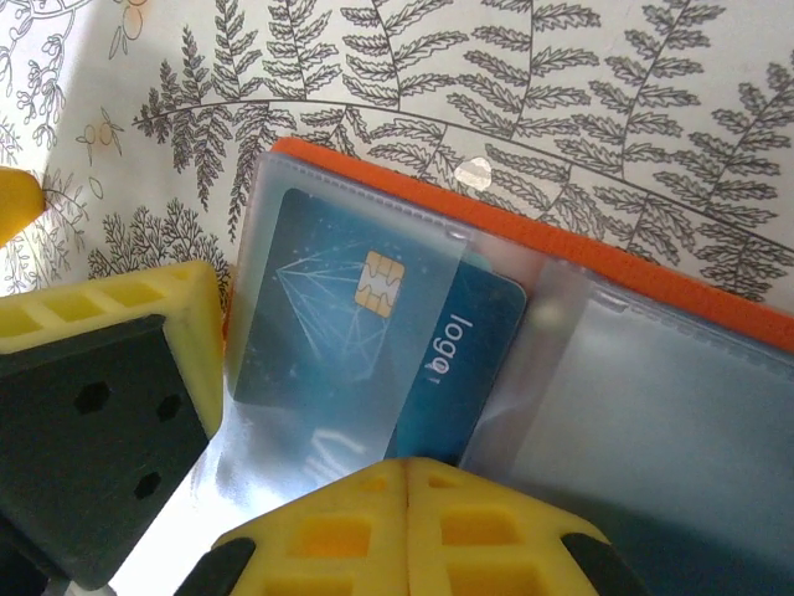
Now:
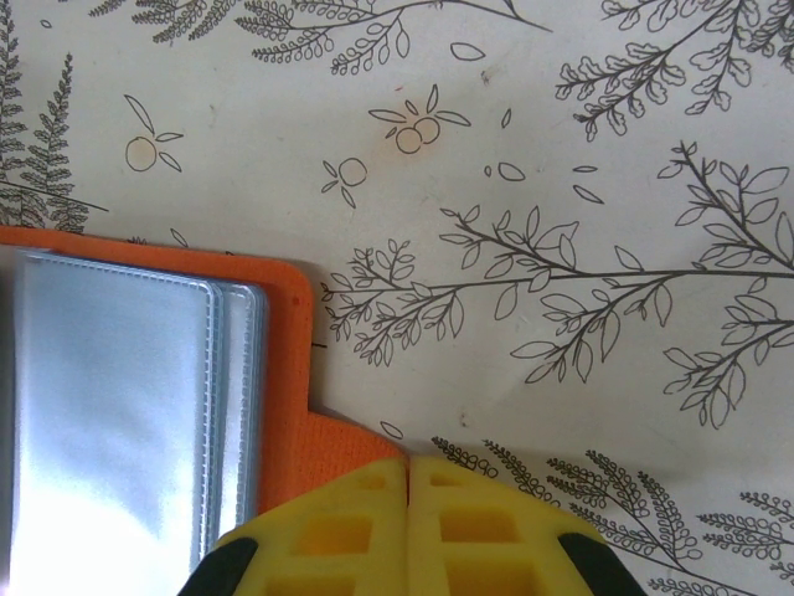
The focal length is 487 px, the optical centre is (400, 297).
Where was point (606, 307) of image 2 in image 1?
out of view
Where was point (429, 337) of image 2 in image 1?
out of view
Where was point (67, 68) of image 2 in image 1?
out of view
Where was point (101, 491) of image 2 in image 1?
out of view
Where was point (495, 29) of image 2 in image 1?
out of view
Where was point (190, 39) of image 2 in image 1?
out of view
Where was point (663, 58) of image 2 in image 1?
out of view
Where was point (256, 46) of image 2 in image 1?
out of view
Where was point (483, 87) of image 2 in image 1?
out of view
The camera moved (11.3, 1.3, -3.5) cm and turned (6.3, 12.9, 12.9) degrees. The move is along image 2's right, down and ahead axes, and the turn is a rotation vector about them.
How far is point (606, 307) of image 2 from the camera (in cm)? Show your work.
Match in image 1: out of view, so can't triangulate
Depth ≈ 8.6 cm
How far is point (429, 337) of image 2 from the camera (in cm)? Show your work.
Match in image 1: out of view, so can't triangulate
Depth ≈ 9.5 cm
